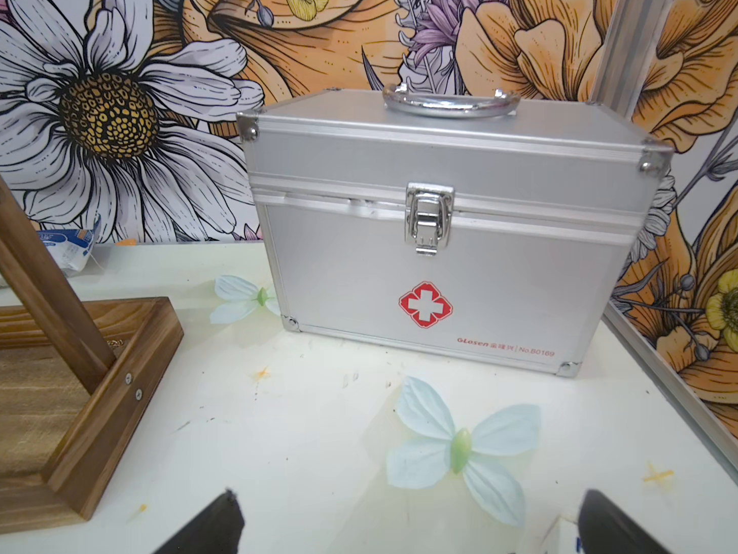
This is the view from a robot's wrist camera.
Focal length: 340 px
Before approaching the silver first-aid case at (449,232), the arm must first move 2.5 centimetres to the right and 3.0 centimetres up.
For the fingertips to be even with the silver first-aid case at (449,232), the arm must advance 16.2 centimetres.
